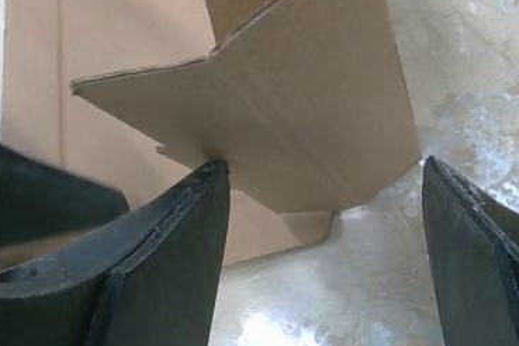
### So is the brown corrugated cardboard paper box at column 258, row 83 left of the fingers, or right of them?
left

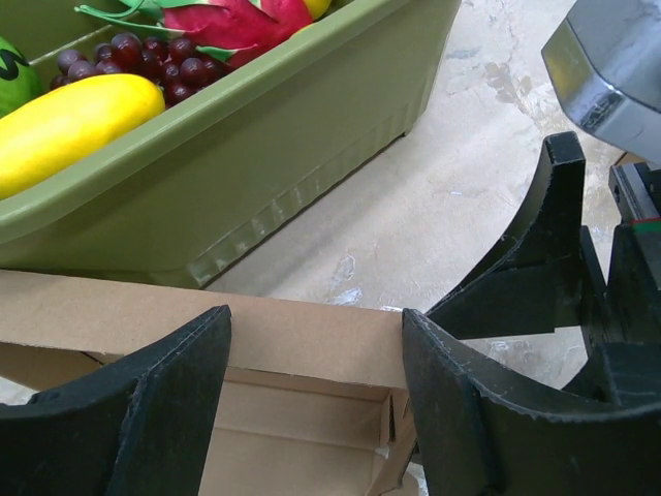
### So is the green fruit bin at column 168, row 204 left of the fingers, or right of them?
left

